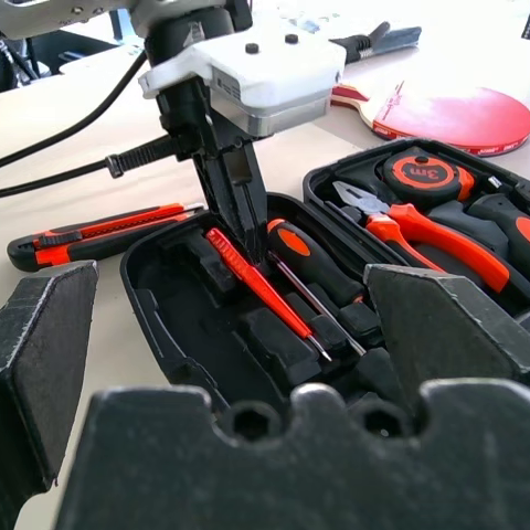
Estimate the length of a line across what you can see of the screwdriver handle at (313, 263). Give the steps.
Real span ≈ 2.2 cm
Edge pixels: (300, 278), (325, 251)
Span in the image = sqrt((325 - 300)^2 + (278 - 251)^2) = 37 px
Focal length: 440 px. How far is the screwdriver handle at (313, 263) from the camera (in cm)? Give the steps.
Distance = focal length * real span / span in the image = 440 * 2.2 / 37 = 26.2 cm
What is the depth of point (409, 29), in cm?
55.3
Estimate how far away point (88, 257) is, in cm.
31.0
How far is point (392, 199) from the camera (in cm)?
30.7
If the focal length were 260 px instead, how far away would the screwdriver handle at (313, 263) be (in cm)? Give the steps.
Distance = focal length * real span / span in the image = 260 * 2.2 / 37 = 15.5 cm
